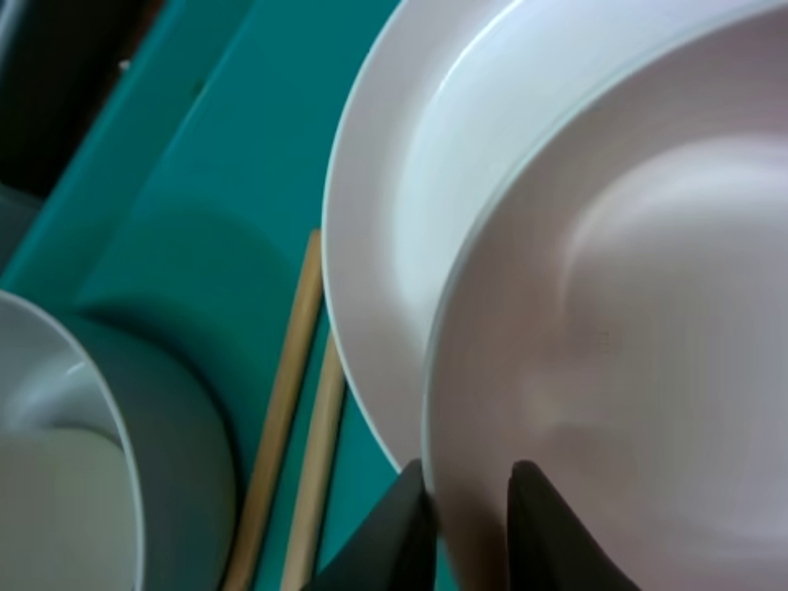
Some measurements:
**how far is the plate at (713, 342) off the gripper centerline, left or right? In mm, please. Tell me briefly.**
Best guess: 54mm to the right.

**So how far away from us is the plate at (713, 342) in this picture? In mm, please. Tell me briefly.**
The camera is 118mm from the plate at (713, 342).

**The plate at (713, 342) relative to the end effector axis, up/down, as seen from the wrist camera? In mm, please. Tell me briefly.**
12mm up in the tool frame.

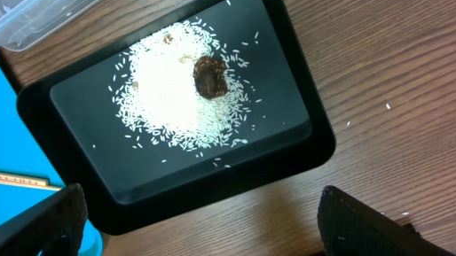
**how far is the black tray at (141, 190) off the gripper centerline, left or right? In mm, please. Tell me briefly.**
Best guess: 72mm to the left.

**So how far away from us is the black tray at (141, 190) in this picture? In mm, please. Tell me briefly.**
The camera is 346mm from the black tray at (141, 190).

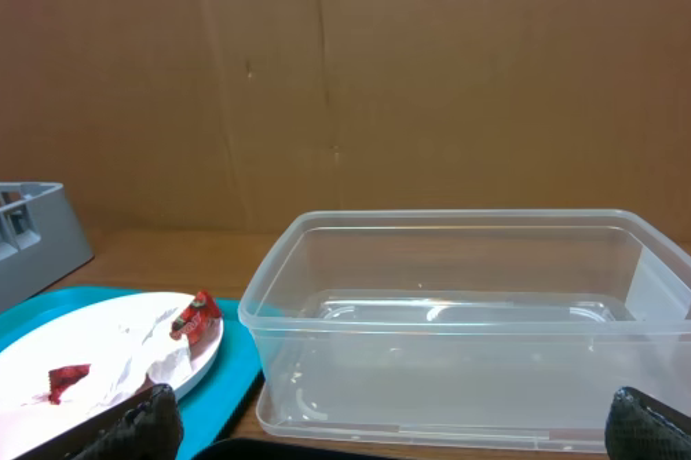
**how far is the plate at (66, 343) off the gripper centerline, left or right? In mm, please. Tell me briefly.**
Best guess: 303mm to the left.

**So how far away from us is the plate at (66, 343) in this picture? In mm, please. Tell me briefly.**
The camera is 411mm from the plate at (66, 343).

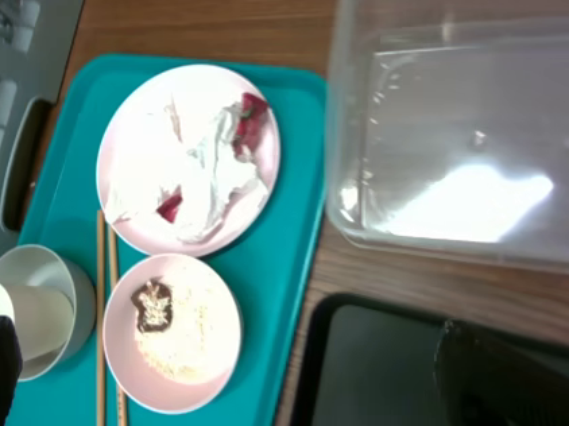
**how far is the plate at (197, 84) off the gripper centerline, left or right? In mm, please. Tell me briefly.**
Best guess: 30mm to the left.

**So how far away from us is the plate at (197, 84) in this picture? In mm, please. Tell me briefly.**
The camera is 424mm from the plate at (197, 84).

